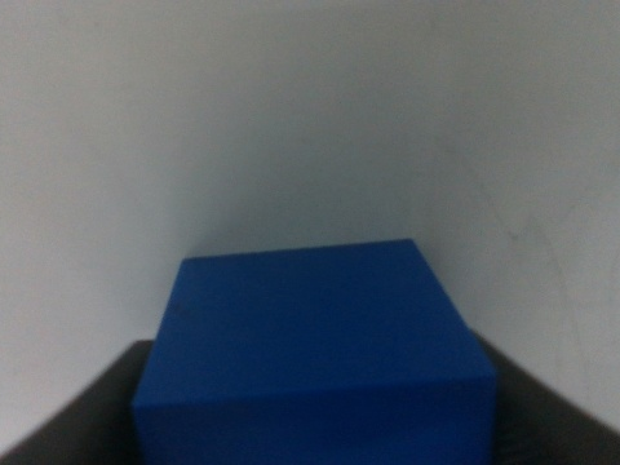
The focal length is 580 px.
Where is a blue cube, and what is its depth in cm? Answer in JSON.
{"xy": [319, 366], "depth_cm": 9.4}
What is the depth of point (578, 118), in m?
0.124
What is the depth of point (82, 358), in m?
0.135
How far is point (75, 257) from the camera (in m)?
0.127
